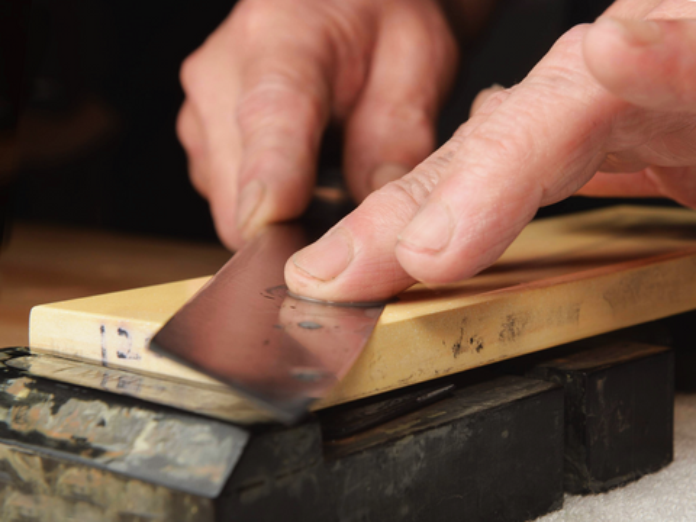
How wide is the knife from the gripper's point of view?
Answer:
4.2 centimetres
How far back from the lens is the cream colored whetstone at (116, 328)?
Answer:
29.5 centimetres
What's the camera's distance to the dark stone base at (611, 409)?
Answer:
33.0 centimetres
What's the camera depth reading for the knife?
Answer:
28.8 centimetres
